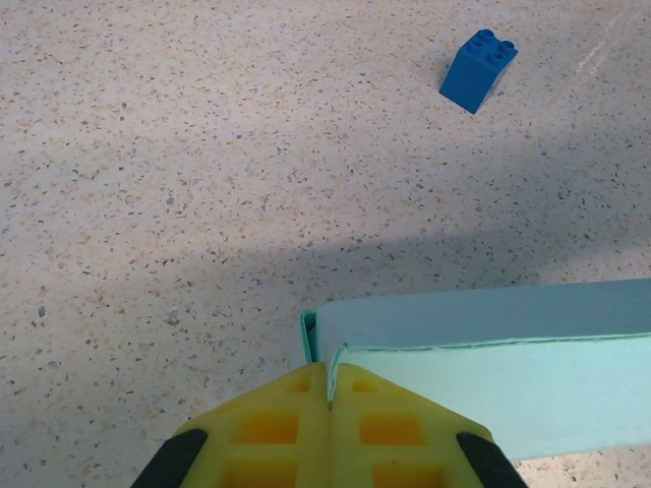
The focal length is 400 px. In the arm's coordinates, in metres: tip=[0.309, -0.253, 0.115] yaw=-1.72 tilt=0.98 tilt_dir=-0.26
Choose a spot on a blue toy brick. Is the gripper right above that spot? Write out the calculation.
Blue toy brick: at (478, 69)
Where the gripper would land: (298, 422)
Error right in the picture ≈ 0.111 m
Error up in the picture ≈ 0.216 m
Picture right, in the arm's axes = (cos(yaw), sin(yaw)) = (cos(-1.72), sin(-1.72)) = (-0.149, -0.989)
Picture up, in the arm's axes = (-sin(yaw), cos(yaw)) = (0.989, -0.149)
Move = error right · picture right + error up · picture up = 0.111 · (-0.149, -0.989) + 0.216 · (0.989, -0.149) = (0.197, -0.142) m
Goal = tip + move = (0.309, -0.253) + (0.197, -0.142) = (0.506, -0.395) m
Length of the move = √(0.197² + (-0.142)²) = 0.243 m
Lined up (within 0.02 m)? 0.243 ≥ 0.02, so no
